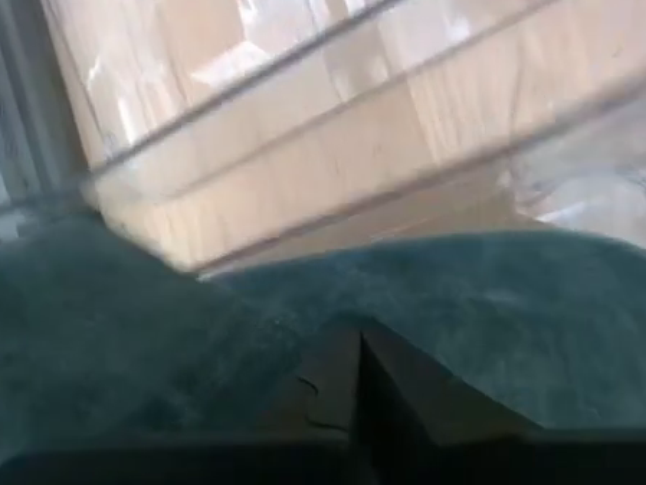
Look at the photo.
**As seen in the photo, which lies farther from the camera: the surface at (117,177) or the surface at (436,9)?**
surface at (117,177)

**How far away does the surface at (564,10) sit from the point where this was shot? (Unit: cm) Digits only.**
16.0

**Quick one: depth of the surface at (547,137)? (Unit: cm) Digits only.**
16.5

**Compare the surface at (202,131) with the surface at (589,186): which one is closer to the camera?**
surface at (589,186)

